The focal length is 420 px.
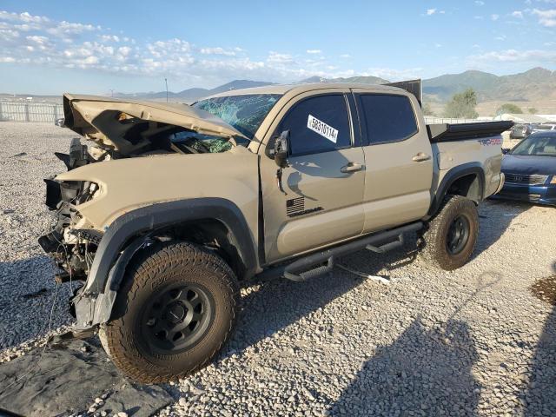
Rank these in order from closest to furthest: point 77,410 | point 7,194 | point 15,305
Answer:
1. point 77,410
2. point 15,305
3. point 7,194

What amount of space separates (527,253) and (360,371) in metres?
3.87

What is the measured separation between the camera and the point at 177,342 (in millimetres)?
2902

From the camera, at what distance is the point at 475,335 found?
3561mm

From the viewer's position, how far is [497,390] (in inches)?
113

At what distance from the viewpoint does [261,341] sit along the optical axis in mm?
3453

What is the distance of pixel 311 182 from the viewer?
343cm

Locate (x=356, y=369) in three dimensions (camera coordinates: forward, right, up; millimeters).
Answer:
(3096, 580, -1189)

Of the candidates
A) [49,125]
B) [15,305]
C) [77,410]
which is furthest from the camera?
[49,125]

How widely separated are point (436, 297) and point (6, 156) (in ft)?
47.1

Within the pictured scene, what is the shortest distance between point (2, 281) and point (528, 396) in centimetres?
467

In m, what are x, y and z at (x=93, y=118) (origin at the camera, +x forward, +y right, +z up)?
(2.84, -1.25, 0.61)

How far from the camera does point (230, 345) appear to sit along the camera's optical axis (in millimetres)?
3387

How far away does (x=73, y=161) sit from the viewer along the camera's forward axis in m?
3.37

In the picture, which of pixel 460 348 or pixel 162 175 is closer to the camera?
pixel 162 175

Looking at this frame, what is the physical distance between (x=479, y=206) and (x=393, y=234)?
16.7 ft

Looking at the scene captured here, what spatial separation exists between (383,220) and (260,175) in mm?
1617

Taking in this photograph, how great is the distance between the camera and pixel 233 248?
3.17m

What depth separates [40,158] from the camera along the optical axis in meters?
13.8

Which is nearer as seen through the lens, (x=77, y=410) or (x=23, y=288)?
(x=77, y=410)

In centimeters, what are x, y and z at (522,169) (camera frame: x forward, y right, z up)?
(824, 480, 76)

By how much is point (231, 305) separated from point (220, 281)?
22 cm

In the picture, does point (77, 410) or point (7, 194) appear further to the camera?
point (7, 194)
